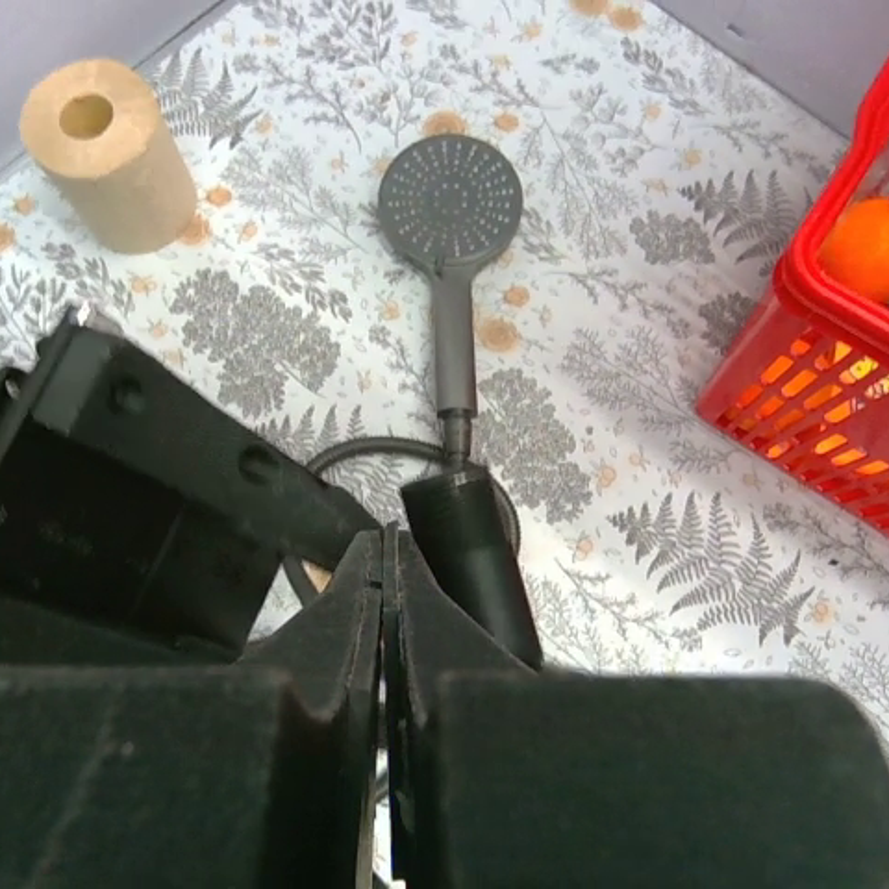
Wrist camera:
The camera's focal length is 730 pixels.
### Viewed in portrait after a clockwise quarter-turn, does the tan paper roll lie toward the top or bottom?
Top.

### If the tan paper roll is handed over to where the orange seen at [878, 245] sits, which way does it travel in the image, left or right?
Right.

